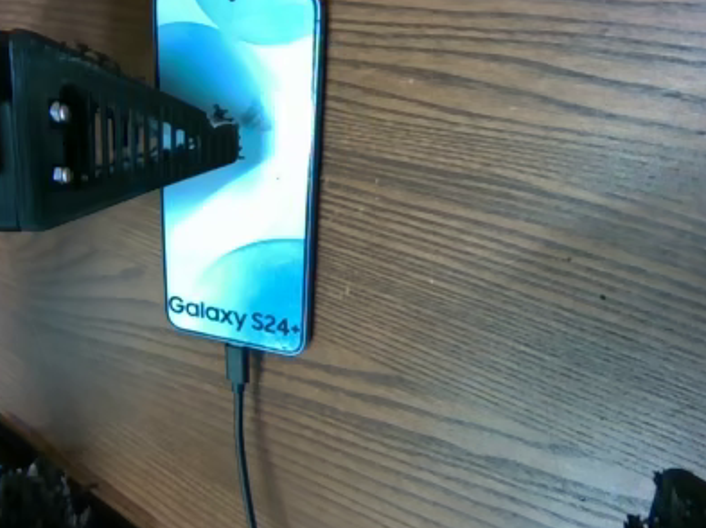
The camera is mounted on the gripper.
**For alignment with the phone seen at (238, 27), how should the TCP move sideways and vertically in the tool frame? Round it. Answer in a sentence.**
Shift 6 centimetres to the left and 7 centimetres up.

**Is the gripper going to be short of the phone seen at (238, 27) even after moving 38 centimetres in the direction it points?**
No.

